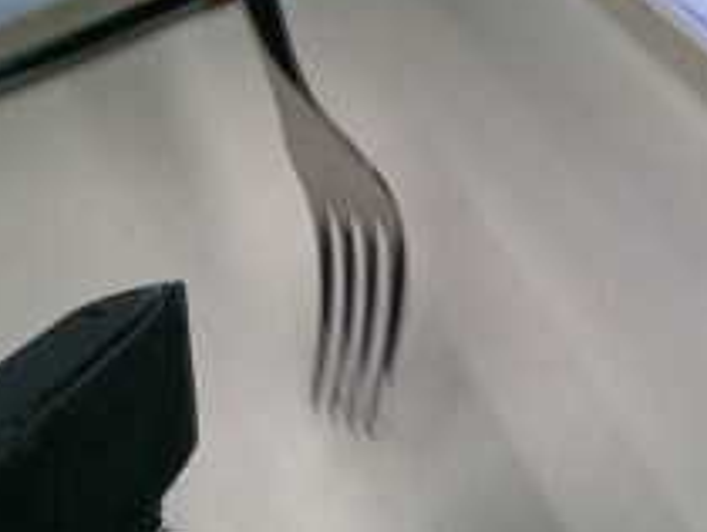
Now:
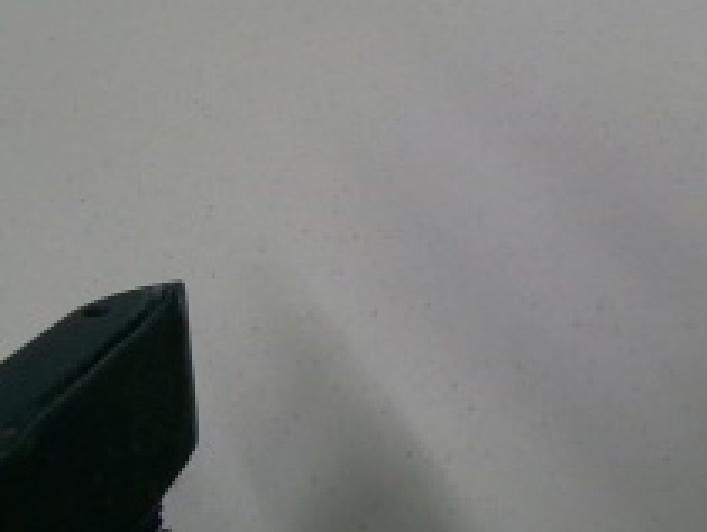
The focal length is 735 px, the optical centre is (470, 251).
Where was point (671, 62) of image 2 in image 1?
out of view
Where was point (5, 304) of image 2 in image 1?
out of view
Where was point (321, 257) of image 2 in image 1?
out of view
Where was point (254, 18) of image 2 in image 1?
out of view
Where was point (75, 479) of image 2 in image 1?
on the gripper
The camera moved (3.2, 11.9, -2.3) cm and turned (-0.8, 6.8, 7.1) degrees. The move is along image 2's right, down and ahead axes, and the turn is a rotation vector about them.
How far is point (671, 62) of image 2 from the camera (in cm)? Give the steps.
In image 1: out of view, so can't triangulate
Depth by eye: about 14.8 cm
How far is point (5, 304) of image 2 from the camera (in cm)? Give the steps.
In image 1: out of view, so can't triangulate
Depth by eye: about 13.4 cm
